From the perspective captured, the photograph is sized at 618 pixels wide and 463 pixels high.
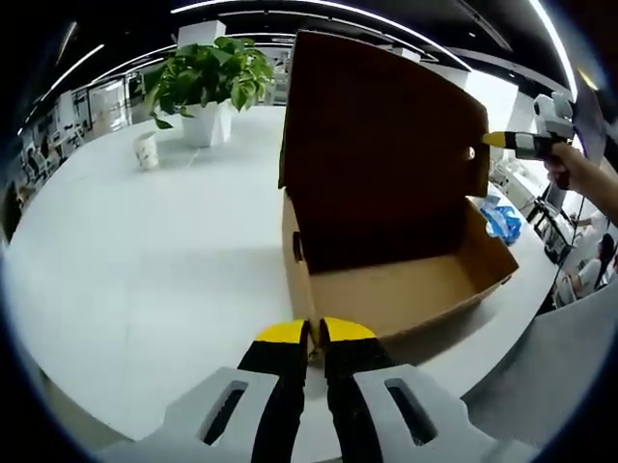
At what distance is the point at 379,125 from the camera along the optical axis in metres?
0.192

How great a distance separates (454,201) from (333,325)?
0.285 metres

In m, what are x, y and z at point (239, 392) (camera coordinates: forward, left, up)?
(0.050, 0.026, -0.056)

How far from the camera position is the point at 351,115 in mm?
182

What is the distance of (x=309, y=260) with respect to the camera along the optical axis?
9.34 inches

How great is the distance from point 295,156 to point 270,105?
3.132m

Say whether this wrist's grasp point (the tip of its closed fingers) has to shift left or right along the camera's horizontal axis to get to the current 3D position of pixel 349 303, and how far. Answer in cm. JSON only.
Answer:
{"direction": "right", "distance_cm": 3.7}

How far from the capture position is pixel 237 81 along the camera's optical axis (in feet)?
1.035

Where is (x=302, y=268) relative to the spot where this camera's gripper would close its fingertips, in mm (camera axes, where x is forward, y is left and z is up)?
(3, 6, 25)

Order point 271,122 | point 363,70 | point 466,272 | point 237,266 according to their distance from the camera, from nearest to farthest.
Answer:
point 363,70 < point 237,266 < point 466,272 < point 271,122

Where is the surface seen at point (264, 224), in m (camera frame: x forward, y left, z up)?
(0.286, 0.074, 0.007)

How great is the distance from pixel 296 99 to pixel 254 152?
1.060 ft

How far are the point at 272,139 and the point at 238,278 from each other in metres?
0.441

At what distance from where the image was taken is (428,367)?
0.539ft

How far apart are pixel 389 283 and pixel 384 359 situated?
165mm

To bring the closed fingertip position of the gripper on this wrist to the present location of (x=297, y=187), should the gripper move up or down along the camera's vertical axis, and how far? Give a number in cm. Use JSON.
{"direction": "up", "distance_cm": 9.4}

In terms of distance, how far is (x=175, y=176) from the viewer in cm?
35.0

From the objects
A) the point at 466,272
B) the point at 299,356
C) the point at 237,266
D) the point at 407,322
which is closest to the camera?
the point at 299,356

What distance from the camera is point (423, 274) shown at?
9.20 inches

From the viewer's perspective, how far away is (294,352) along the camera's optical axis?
0.076 m

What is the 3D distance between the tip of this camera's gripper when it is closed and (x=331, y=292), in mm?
87

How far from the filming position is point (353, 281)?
219 millimetres

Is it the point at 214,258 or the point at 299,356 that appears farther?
the point at 214,258

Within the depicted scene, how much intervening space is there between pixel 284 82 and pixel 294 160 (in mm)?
3019

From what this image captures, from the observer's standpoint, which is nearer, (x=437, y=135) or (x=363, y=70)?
(x=363, y=70)

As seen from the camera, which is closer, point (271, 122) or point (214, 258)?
point (214, 258)

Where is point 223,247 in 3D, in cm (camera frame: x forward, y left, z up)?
(24.5, 12.0, -2.4)
